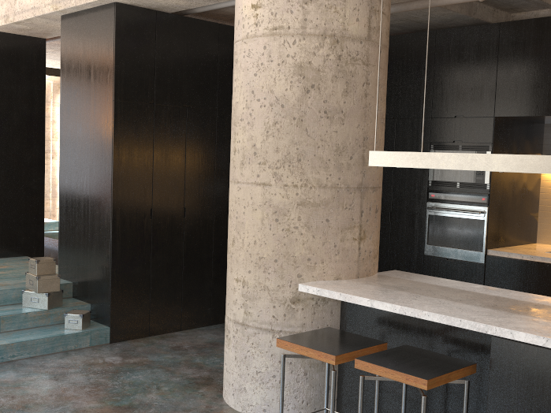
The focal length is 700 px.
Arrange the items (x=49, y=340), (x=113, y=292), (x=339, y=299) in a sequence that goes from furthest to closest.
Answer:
1. (x=113, y=292)
2. (x=49, y=340)
3. (x=339, y=299)

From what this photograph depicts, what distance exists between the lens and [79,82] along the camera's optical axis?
658 cm

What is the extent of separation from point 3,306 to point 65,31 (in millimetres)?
2657

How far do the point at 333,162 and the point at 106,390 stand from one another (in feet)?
7.71

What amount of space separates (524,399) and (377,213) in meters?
1.78

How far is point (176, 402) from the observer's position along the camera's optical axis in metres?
4.87

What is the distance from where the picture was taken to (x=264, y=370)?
4590 millimetres

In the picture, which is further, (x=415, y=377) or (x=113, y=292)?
(x=113, y=292)

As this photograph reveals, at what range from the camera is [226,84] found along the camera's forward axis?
700 cm

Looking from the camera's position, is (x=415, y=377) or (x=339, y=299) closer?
(x=415, y=377)

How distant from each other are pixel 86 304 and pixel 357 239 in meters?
3.07

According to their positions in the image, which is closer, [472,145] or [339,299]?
[339,299]

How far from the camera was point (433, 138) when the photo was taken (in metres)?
6.84

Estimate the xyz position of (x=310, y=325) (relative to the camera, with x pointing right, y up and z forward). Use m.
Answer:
(0.22, -0.77, 4.51)

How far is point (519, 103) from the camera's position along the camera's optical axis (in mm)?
6186

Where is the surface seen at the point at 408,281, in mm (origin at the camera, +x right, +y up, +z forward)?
(875, -495, 4575)

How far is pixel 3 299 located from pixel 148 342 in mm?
1352

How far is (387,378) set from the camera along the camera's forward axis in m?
3.65

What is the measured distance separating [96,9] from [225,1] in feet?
4.14

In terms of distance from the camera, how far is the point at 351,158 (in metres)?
4.51

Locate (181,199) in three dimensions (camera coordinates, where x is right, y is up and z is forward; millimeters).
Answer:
(-901, 63, 6725)

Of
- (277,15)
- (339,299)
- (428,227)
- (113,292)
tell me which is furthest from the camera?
(428,227)

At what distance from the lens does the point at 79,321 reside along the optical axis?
615cm
